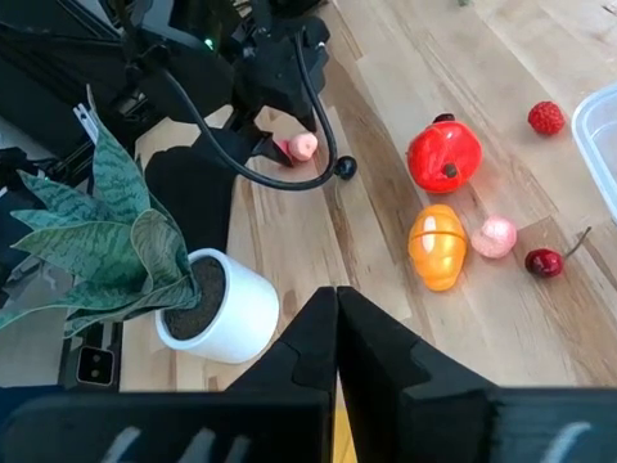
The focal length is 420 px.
Is the separation between pixel [154, 252] and the camera under 15 centimetres?
No.
camera to pixel [131, 354] distance pls
(Unit: cm) A rough figure will do. Digits only.
50
Less than 40 centimetres from the camera: is that where pixel [568, 243] is?
Yes.
